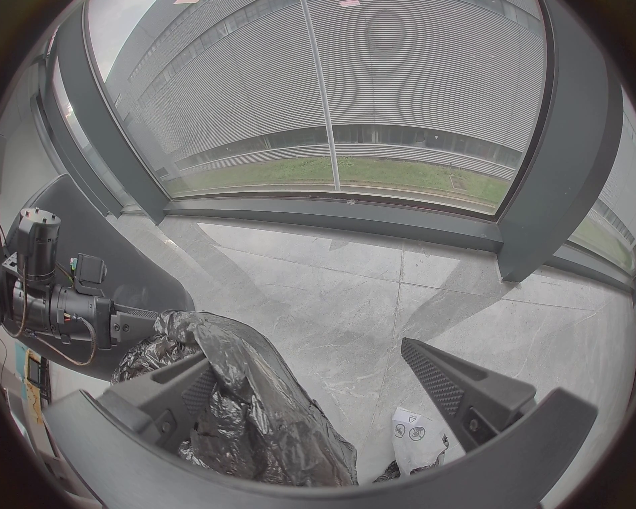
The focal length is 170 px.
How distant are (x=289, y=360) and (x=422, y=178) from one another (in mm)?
494

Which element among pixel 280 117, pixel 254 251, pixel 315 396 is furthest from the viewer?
pixel 254 251

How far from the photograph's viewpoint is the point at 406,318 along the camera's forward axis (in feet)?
0.98

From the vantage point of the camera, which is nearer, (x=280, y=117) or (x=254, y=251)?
(x=280, y=117)

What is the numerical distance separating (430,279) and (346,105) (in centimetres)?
40.8

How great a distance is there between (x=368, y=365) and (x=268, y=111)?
23.11 inches

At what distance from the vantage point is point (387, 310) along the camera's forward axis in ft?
1.04

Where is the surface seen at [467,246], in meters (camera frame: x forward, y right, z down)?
(0.341, 0.366, -0.019)

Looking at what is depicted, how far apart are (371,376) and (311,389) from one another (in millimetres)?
107

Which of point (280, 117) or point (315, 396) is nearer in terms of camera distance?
point (315, 396)

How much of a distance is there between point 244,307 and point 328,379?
0.24m

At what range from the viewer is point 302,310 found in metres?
0.35

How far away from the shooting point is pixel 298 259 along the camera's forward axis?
429 mm

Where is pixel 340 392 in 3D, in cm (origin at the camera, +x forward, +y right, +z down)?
(24.9, 3.9, 23.8)

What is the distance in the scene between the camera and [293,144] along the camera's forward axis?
397mm

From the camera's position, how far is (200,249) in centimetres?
52.7

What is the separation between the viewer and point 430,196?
0.38 metres

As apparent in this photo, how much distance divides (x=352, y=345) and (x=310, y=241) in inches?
10.61

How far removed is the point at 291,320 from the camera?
1.122 ft

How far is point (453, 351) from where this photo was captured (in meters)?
0.24

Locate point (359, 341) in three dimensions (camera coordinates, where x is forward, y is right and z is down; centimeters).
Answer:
(29.5, 7.7, 16.1)

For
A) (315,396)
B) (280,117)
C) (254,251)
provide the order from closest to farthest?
1. (315,396)
2. (280,117)
3. (254,251)

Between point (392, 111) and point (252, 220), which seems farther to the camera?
point (252, 220)
